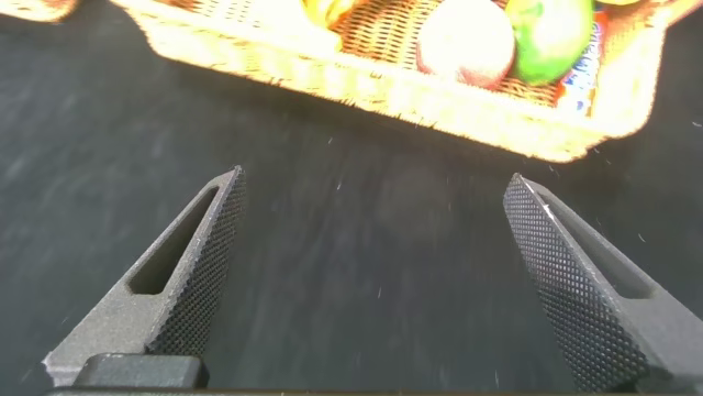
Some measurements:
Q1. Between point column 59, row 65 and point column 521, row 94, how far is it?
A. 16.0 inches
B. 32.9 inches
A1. A. 16.0 inches

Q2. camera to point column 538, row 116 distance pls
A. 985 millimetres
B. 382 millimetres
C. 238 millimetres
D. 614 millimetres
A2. C. 238 millimetres

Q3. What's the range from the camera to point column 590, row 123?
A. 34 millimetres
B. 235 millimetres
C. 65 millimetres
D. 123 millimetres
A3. B. 235 millimetres

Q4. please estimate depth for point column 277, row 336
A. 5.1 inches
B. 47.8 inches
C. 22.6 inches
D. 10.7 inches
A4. D. 10.7 inches

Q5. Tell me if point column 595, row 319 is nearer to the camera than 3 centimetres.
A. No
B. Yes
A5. A. No

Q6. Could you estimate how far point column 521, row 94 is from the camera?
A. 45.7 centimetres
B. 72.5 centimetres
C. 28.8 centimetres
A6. C. 28.8 centimetres

